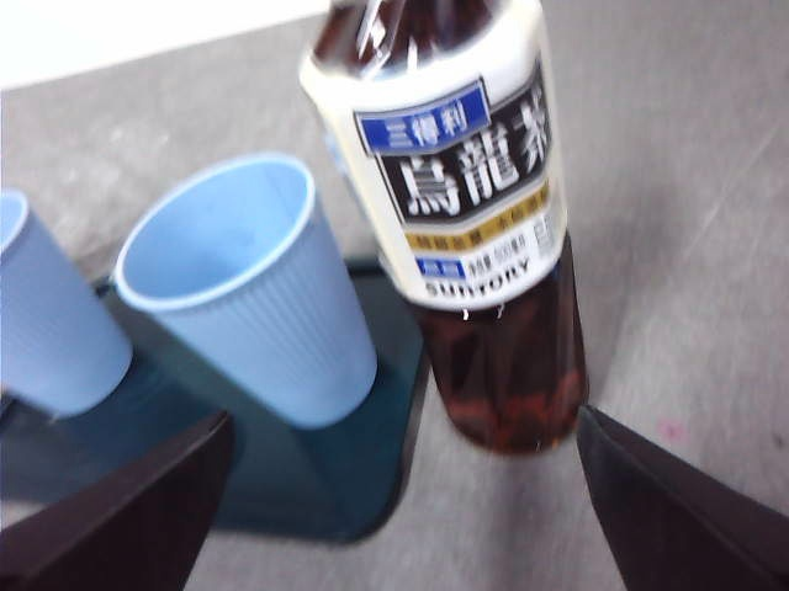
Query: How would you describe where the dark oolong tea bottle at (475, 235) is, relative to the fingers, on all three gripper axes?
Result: Right by 20 mm / up by 29 mm / forward by 53 mm.
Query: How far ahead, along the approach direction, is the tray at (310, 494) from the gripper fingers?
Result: 93 mm.
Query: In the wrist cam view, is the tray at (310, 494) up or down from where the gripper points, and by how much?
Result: Down by 99 mm.
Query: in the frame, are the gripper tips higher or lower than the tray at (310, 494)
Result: Higher.
